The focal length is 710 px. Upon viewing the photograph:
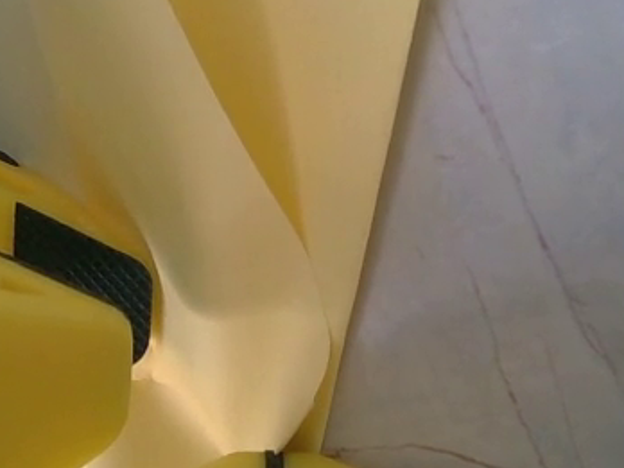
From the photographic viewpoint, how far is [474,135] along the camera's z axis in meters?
0.072

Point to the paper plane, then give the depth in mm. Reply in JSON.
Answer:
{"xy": [221, 63], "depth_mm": 88}

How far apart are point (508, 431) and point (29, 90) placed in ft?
0.292

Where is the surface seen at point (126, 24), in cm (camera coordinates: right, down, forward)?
(-2.6, -2.9, 9.6)

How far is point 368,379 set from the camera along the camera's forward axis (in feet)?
0.278

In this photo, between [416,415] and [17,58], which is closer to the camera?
[416,415]

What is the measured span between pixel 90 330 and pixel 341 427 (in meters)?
0.034

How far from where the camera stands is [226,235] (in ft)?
0.295

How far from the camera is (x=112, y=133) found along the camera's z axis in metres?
0.101

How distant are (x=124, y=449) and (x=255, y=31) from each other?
69mm

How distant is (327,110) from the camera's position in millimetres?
81

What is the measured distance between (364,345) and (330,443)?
1.5 centimetres

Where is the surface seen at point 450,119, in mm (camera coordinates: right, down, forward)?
(14, -12, 73)

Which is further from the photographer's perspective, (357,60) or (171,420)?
(171,420)

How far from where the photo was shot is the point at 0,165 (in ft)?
0.357

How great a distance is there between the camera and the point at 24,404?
6.7 centimetres

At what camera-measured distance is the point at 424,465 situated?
0.270 feet

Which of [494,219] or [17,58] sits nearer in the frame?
[494,219]
